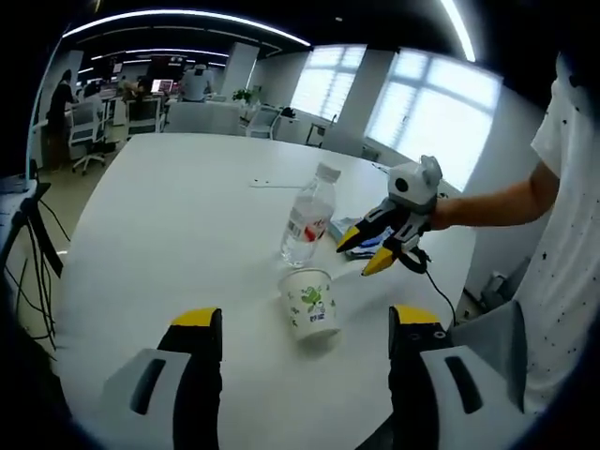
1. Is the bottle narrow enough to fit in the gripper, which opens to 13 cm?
yes
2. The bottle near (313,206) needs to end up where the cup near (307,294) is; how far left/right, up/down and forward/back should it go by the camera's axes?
left: 0.9 cm / down: 10.6 cm / back: 5.1 cm
